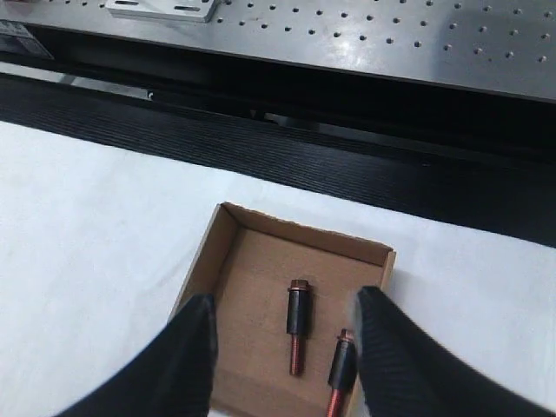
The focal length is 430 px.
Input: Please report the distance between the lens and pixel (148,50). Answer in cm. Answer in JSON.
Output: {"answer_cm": 44.5}
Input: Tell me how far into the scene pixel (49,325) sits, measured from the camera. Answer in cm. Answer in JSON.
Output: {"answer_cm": 39.2}
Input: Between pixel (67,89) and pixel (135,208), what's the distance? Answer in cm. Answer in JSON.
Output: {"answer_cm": 18.7}
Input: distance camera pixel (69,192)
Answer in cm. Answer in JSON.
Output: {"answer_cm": 44.4}
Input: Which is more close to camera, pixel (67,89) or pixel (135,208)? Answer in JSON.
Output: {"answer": "pixel (135,208)"}
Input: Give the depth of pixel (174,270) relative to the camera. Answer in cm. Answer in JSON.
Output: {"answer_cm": 39.5}
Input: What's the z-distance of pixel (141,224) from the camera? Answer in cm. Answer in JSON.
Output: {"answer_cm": 41.8}
